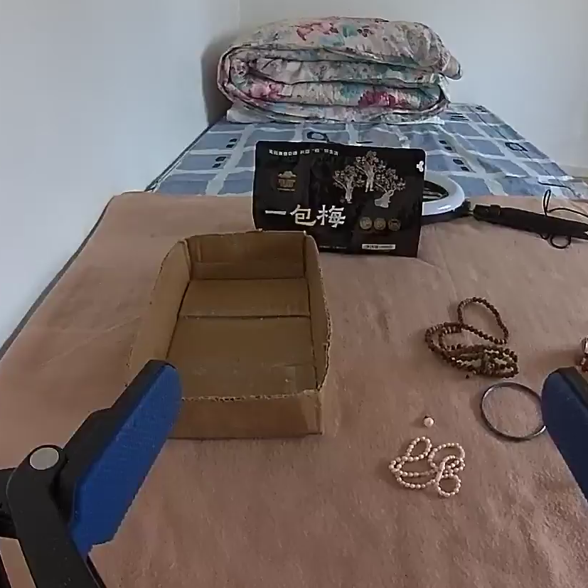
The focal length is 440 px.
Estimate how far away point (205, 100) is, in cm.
124.4
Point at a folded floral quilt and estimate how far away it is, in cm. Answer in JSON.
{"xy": [340, 71], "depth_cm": 125.3}
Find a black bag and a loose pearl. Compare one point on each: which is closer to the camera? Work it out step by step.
Black bag: at (340, 199), depth ≈ 59.8 cm
Loose pearl: at (427, 421), depth ≈ 36.2 cm
Comparison: 36.2 < 59.8
Closer to the camera: loose pearl
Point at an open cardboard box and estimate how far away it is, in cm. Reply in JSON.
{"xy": [241, 335], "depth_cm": 45.0}
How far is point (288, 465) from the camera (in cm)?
32.1
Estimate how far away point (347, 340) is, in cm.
45.9
